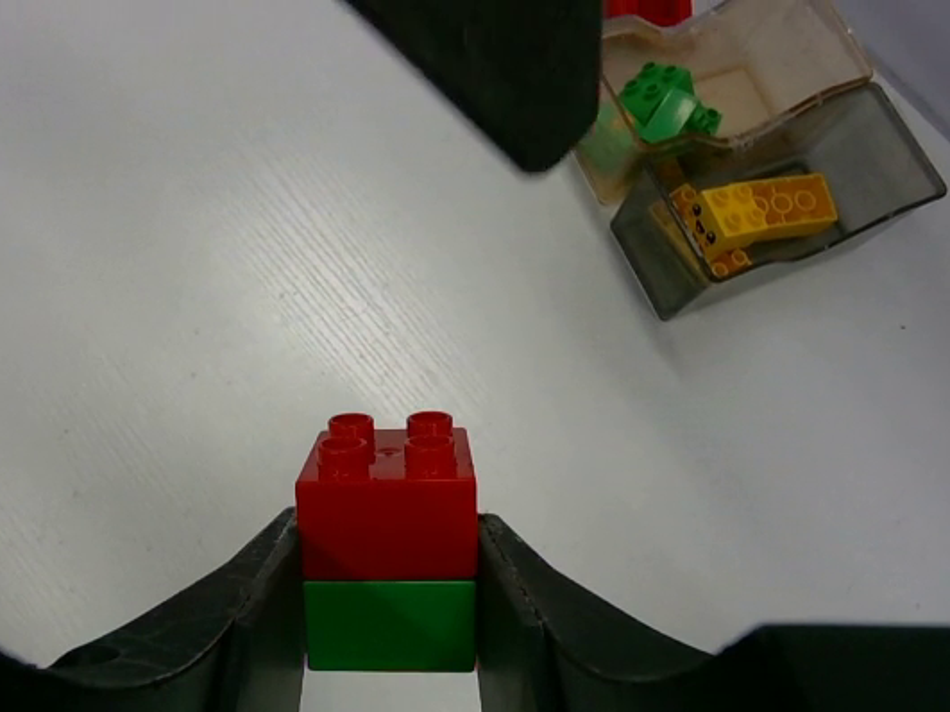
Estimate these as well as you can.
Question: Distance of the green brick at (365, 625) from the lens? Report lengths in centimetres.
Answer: Its depth is about 12.9 centimetres.

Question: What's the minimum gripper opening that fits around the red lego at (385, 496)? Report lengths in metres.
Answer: I'd estimate 0.031 metres.

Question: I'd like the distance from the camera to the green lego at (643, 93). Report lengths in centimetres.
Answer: Depth: 42.5 centimetres.

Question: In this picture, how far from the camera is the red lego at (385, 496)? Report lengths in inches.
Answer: Looks like 4.8 inches.

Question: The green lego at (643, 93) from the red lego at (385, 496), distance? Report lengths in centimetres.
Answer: Somewhere around 40.2 centimetres.

